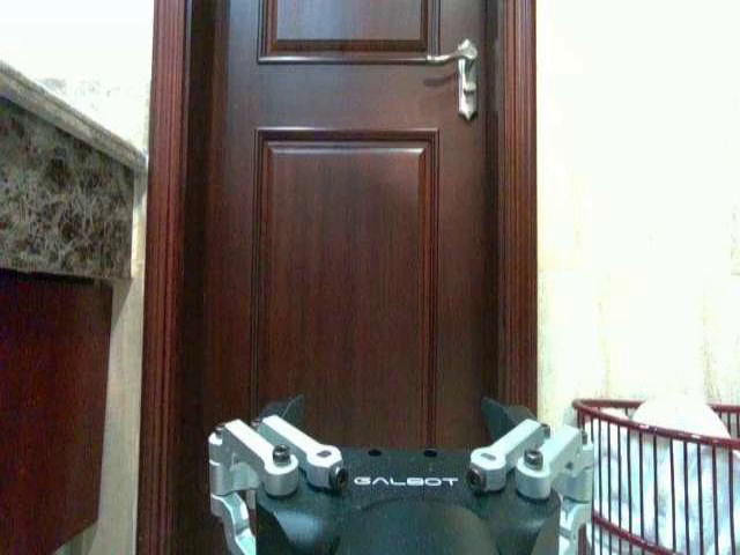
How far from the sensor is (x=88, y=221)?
2.206 feet

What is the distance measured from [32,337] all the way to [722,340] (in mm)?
1282

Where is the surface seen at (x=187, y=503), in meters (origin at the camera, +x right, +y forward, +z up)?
(-0.419, 0.835, -0.376)

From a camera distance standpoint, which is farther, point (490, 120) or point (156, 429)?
point (490, 120)

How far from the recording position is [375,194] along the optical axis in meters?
0.905

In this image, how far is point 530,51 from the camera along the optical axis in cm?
79.2

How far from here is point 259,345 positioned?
0.894 meters

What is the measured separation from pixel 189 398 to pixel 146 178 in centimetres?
36.9

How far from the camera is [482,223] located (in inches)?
35.10

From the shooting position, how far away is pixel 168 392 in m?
0.779

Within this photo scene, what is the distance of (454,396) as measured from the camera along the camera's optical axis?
2.878ft

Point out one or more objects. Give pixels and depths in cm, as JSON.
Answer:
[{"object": "door", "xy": [347, 231], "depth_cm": 90.2}]

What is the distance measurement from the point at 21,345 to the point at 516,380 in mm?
869

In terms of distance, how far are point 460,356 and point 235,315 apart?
54.0 cm

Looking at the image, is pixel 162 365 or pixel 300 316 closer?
pixel 162 365

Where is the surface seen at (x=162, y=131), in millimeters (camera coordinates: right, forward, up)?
(-454, 797, 237)

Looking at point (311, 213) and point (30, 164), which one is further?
point (311, 213)

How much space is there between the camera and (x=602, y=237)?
2.576ft
